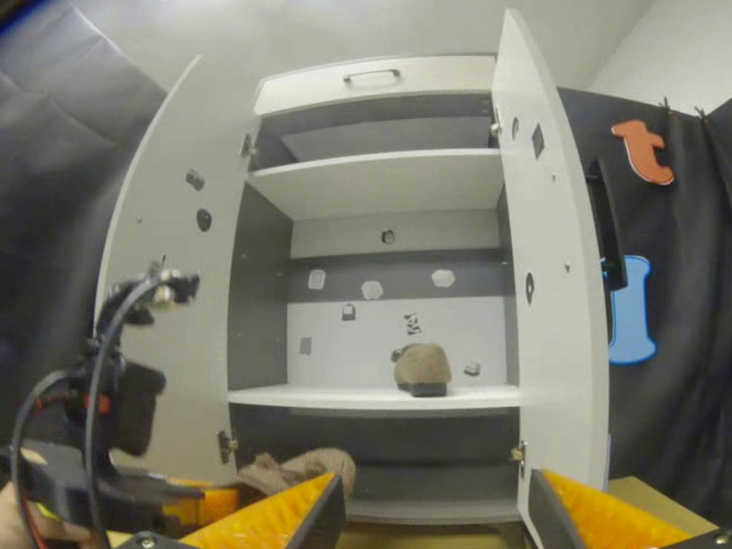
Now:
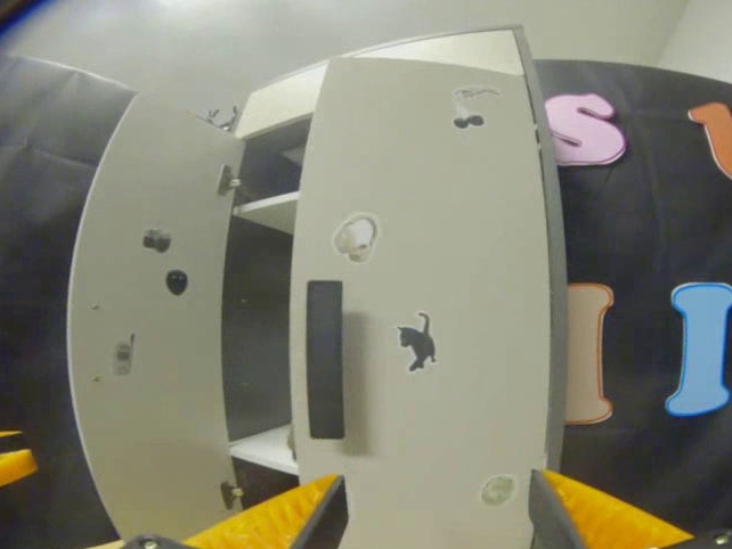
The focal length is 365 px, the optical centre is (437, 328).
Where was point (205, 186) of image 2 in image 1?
[231, 149]
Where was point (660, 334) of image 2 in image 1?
hidden
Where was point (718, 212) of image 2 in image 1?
[633, 204]
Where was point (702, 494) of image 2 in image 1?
[652, 428]
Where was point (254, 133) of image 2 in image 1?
[272, 113]
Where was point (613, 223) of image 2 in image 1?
hidden
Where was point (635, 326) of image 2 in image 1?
hidden
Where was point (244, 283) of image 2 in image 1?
[247, 239]
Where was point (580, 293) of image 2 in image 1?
hidden
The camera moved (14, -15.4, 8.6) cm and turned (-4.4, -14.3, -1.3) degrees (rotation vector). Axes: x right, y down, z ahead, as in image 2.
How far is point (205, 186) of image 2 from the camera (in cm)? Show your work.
Match in image 1: (231, 149)
Lens distortion: too large to triangulate
Depth ≈ 44.3 cm
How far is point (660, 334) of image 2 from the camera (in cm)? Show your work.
Match in image 1: hidden, so can't triangulate
Depth ≈ 63.9 cm
